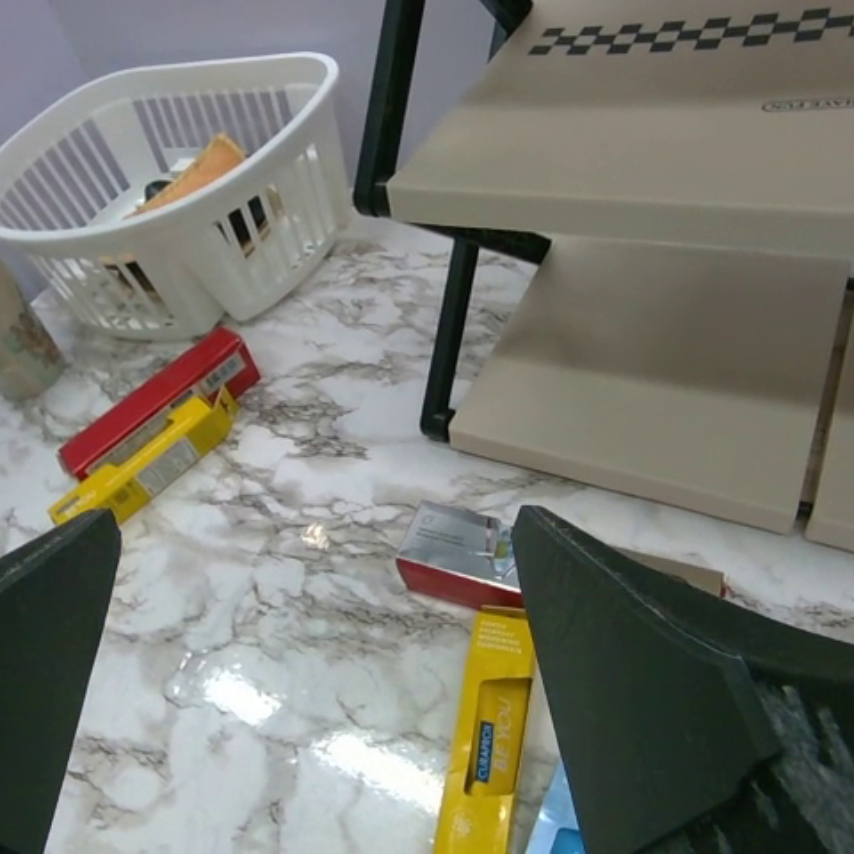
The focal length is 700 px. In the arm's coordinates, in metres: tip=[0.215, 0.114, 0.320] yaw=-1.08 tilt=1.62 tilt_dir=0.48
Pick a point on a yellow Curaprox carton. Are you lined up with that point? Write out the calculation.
Yellow Curaprox carton: at (475, 813)
Where the gripper would land if lowered straight down: (479, 831)
Offset right in the picture ≈ -0.002 m
Offset up in the picture ≈ 0.008 m
Picture right, in the arm's axes = (cos(yaw), sin(yaw)) = (cos(-1.08), sin(-1.08)) = (0.471, -0.882)
Picture up, in the arm's axes = (-sin(yaw), cos(yaw)) = (0.882, 0.471)
Move = offset right * picture right + offset up * picture up = -0.002 * (0.471, -0.882) + 0.008 * (0.882, 0.471) = (0.006, 0.006) m
Goal = tip + move = (0.215, 0.114) + (0.006, 0.006) = (0.221, 0.120) m
Distance to move = sqrt(0.006^2 + 0.006^2) = 0.008 m
Lined up (within 0.02 m)? 0.008 < 0.02, so yes
